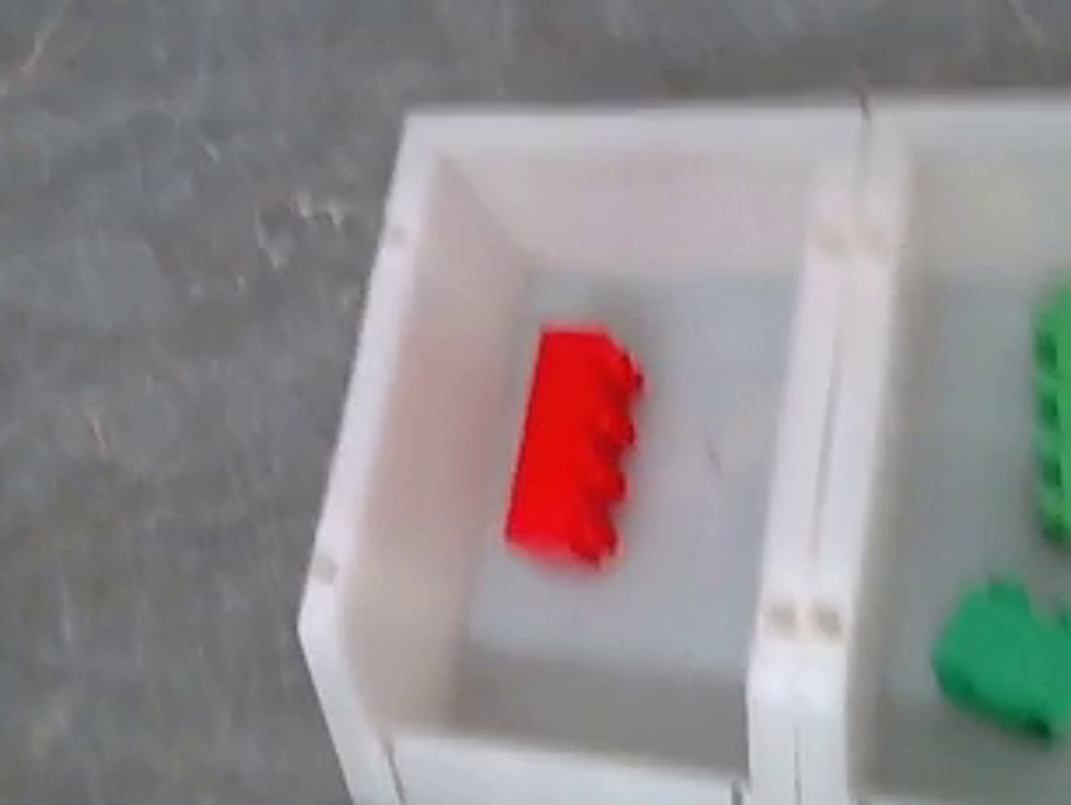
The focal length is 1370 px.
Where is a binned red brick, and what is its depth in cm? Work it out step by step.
Pixel: (572, 439)
Edge pixels: (558, 561), (594, 326)
Size in pixels = √((594 − 558)² + (561 − 326)²) = 238 px
True size ≈ 6.6 cm
Distance = focal length × true size ÷ size in pixels = 1370 × 6.6 ÷ 238 = 38.0 cm
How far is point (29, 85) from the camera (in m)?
0.52
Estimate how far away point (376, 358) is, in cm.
34.7
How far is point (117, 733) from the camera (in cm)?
43.4
